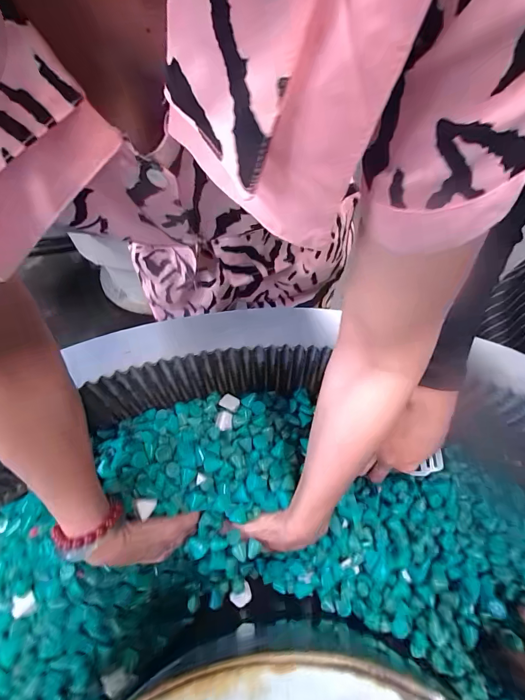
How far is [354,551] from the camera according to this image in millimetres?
432

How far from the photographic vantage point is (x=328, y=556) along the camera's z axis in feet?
1.37

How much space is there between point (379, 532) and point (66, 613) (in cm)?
37.5

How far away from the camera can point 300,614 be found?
435 millimetres

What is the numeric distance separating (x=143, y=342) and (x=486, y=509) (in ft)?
1.52

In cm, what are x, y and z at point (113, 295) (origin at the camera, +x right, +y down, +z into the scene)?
(-61.0, -22.2, 135.1)

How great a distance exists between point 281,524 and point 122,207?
0.33 m

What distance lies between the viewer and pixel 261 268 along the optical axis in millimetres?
466

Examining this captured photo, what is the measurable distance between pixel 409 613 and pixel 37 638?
42.3 centimetres

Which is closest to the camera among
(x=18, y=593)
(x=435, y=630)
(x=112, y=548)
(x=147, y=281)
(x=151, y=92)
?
(x=151, y=92)

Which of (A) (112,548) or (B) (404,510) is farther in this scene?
(B) (404,510)

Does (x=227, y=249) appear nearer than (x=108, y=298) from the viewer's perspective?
Yes

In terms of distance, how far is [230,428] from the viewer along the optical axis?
40.2cm

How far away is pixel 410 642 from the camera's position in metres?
0.40

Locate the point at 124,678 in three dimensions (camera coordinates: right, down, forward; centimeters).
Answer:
(-15.7, 37.4, 37.5)

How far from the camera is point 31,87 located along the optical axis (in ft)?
0.44

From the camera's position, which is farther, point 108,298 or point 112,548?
point 108,298

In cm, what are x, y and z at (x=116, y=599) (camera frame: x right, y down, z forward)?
(-17.8, 30.5, 40.3)

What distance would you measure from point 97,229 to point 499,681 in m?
0.65

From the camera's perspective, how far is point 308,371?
0.42 m

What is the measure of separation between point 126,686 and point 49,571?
161 mm

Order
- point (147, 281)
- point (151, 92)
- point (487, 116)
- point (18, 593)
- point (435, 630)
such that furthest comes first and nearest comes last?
point (147, 281) > point (435, 630) > point (18, 593) > point (151, 92) > point (487, 116)

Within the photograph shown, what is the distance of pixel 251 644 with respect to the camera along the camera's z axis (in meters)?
0.39
